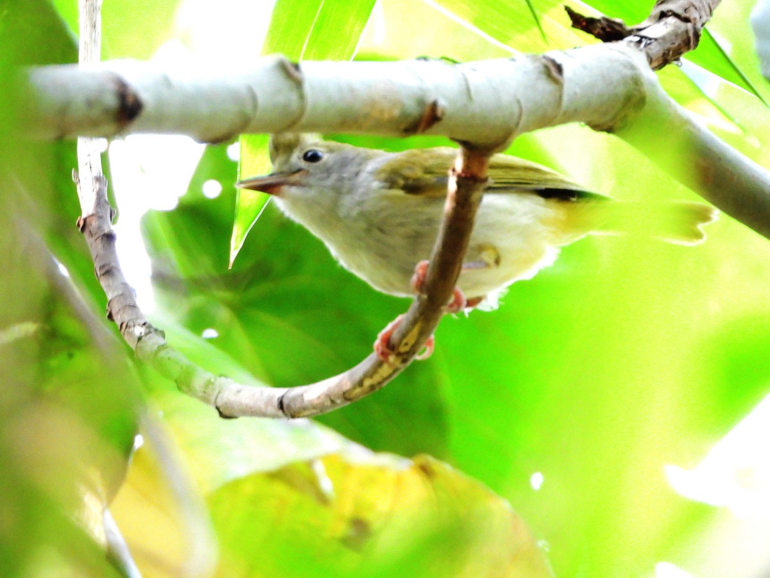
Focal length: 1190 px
### How much distance separates the camera from the spot at pixel <279, 117>, in m? No need to be exact. Leave out the unit.
0.15

### How much distance separates the camera from the small bird perched, in m? No need to be exact. Leave out the unit.
0.29

### How much distance separates the camera from the spot at pixel <630, 478>, in m? No need to be exact. Leave out the unit.
0.15

### How much distance separates the camera from the spot at pixel <458, 332>, in m? No need to be exact. Leave out the unit.
0.33

### How much distance separates the camera from the spot at pixel <372, 245>, in m? No need to be exact. Leave out the unit.
0.29

### Measure the small bird perched seen at <410, 213> to the spot at pixel <458, 332>, straight line. Answer in m. No need to be exact. Leave out the unit.
0.05

### how far the spot at pixel <279, 117> from the spot at pixel <372, 245>
Answer in m. No need to be exact. Leave out the unit.
0.14

